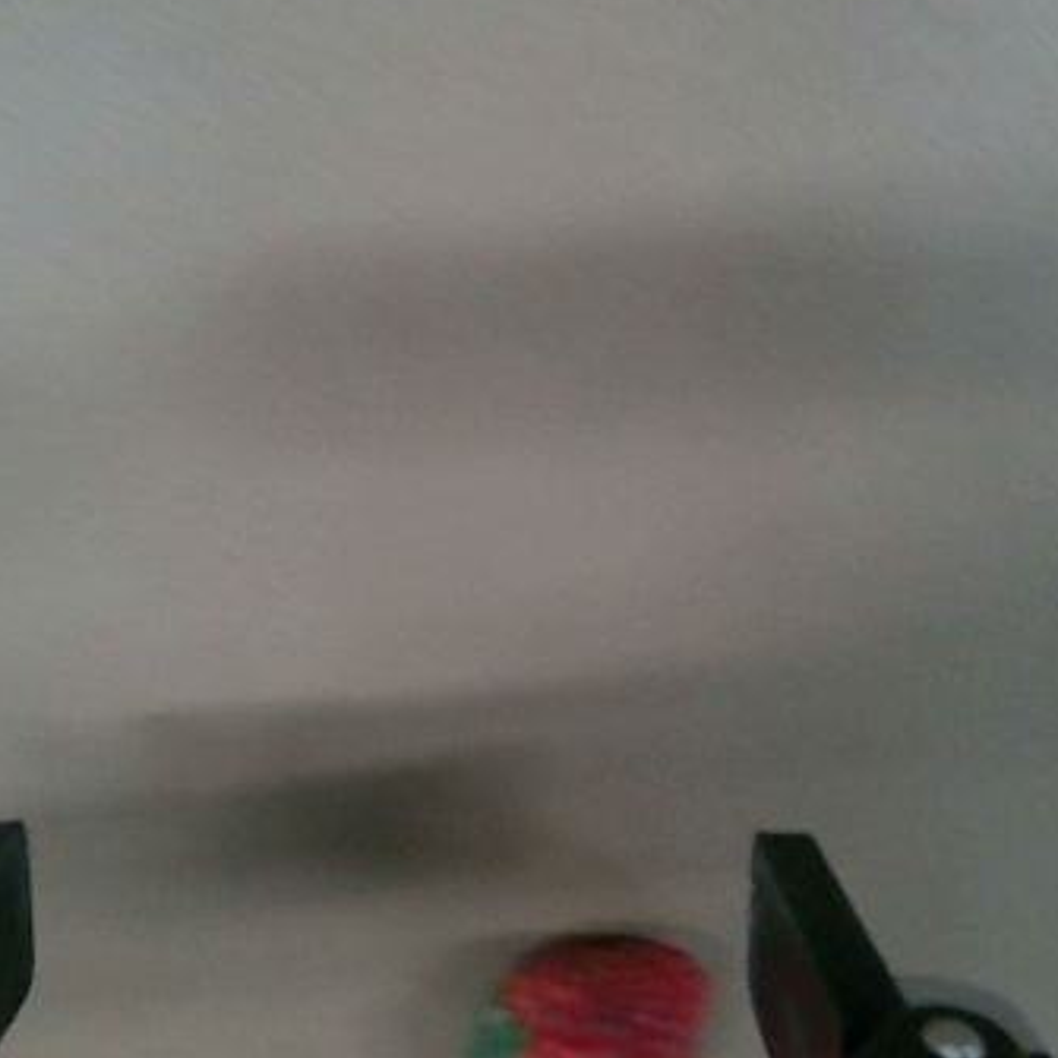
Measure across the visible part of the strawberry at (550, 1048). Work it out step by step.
Actual span ≈ 3.5 cm
Endpoints: (472, 1048), (696, 1048)
Span in pixels = 696 - 472 = 224 px
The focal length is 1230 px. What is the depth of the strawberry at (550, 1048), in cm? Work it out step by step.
Distance = focal length · actual span / span in pixels = 1230 · 3.5 / 224 = 19.2 cm
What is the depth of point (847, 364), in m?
0.185
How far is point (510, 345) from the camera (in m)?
0.181
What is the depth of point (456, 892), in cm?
19.7
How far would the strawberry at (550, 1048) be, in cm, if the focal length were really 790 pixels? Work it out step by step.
Distance = focal length · actual span / span in pixels = 790 · 3.5 / 224 = 12.3 cm
